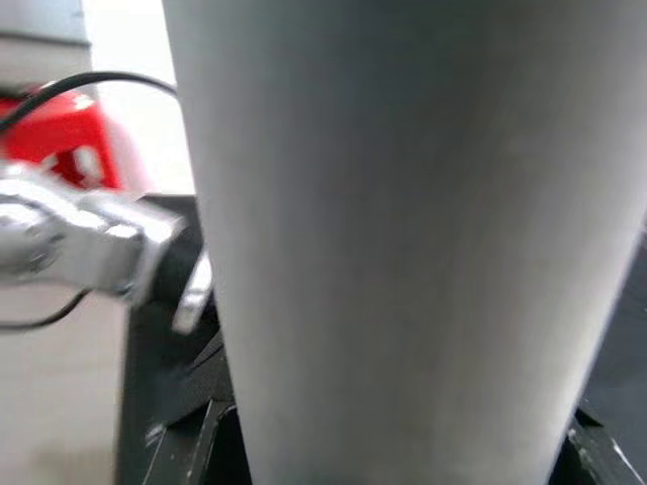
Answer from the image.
camera distance: the leg at 404,231 less than the surface at 189,304?
Yes
camera distance: the surface at 396,40 less than the surface at 184,311?
Yes
camera distance: the surface at 99,226 less than the surface at 500,108?
No
Estimate how far from the lens the surface at 366,290 is. (in cm)
Somewhere near 4.5 centimetres.
